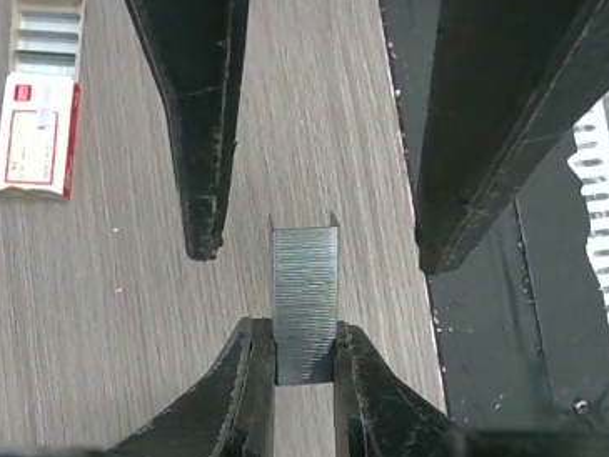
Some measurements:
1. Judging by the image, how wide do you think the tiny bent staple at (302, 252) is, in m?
0.012 meters
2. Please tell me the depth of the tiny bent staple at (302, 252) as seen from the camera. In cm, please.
12.2 centimeters
